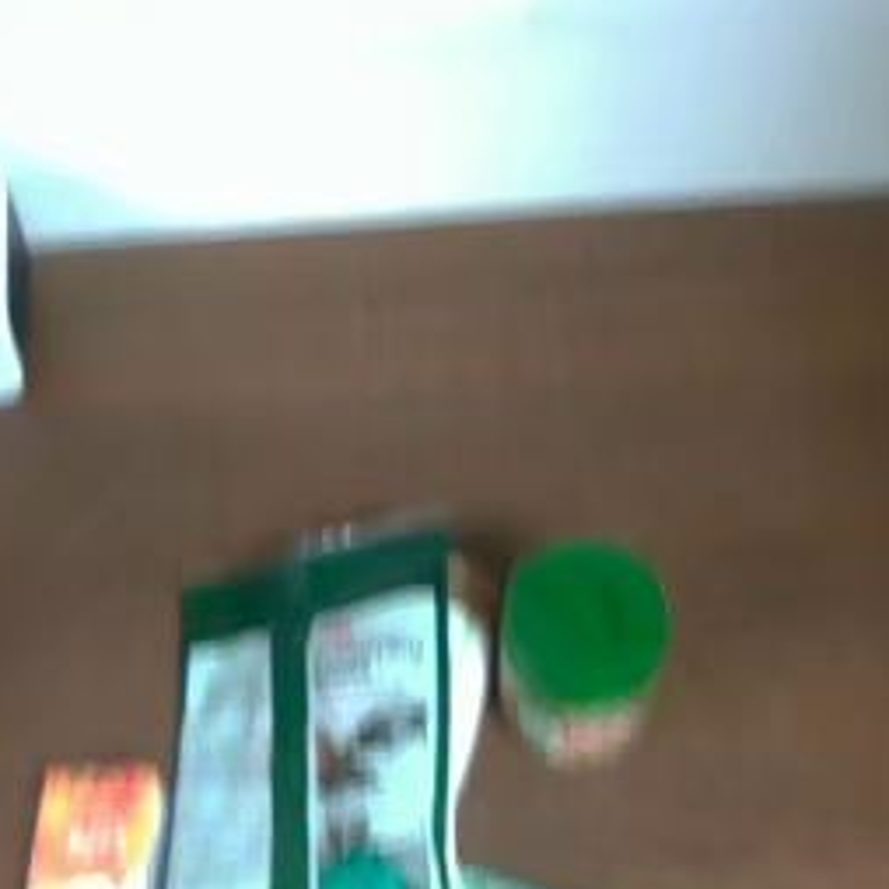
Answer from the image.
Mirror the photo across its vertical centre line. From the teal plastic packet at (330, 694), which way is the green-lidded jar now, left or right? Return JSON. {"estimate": "left"}
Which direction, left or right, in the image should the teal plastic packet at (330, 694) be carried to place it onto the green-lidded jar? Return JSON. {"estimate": "right"}
